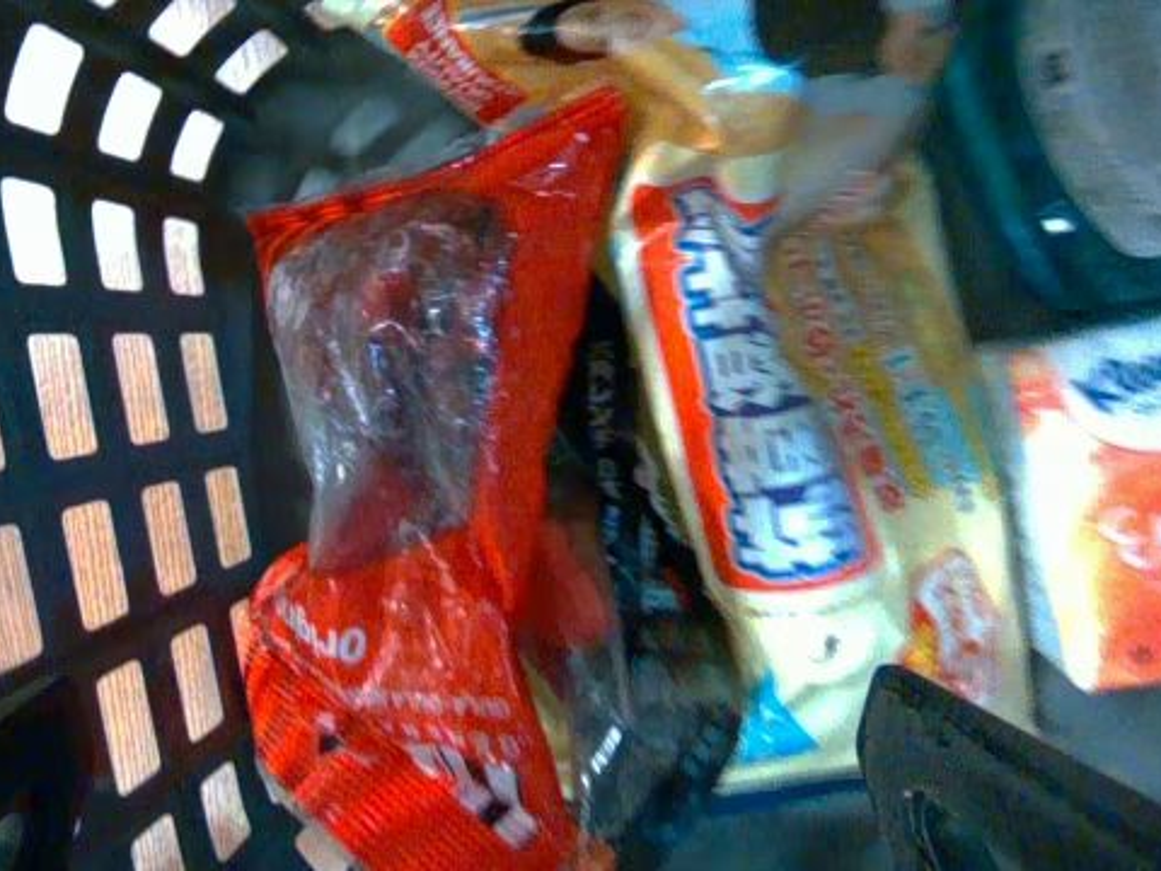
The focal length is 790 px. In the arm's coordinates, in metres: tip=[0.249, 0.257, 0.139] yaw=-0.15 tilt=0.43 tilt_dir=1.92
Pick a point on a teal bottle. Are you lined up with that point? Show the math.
Teal bottle: pixel (1094, 100)
Where the gripper would land: (525, 615)
Error right in the image ~ 0.084 m
Error up in the image ~ 0.085 m
Image right, in the arm's axes = (cos(yaw), sin(yaw)) = (cos(-0.15), sin(-0.15)) = (0.989, -0.149)
Image up, in the arm's axes = (-sin(yaw), cos(yaw)) = (0.149, 0.989)
Move = error right * image right + error up * image up = 0.084 * (0.989, -0.149) + 0.085 * (0.149, 0.989) = (0.096, 0.072) m
Target = tip + move = (0.249, 0.257) + (0.096, 0.072) = (0.345, 0.329) m
Distance to move = sqrt(0.096**2 + 0.072**2) = 0.120 m
Lined up (within 0.02 m)? 0.120 >= 0.02, so no
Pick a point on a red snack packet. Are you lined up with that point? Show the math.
Red snack packet: pixel (422, 267)
Where the gripper would land: (525, 615)
Error right in the image ~ -0.022 m
Error up in the image ~ 0.060 m
Image right, in the arm's axes = (cos(yaw), sin(yaw)) = (cos(-0.15), sin(-0.15)) = (0.989, -0.149)
Image up, in the arm's axes = (-sin(yaw), cos(yaw)) = (0.149, 0.989)
Move = error right * image right + error up * image up = -0.022 * (0.989, -0.149) + 0.060 * (0.149, 0.989) = (-0.013, 0.063) m
Target = tip + move = (0.249, 0.257) + (-0.013, 0.063) = (0.236, 0.320) m
Distance to move = sqrt((-0.013)**2 + 0.063**2) = 0.064 m
Lined up (within 0.02 m)? 0.064 >= 0.02, so no
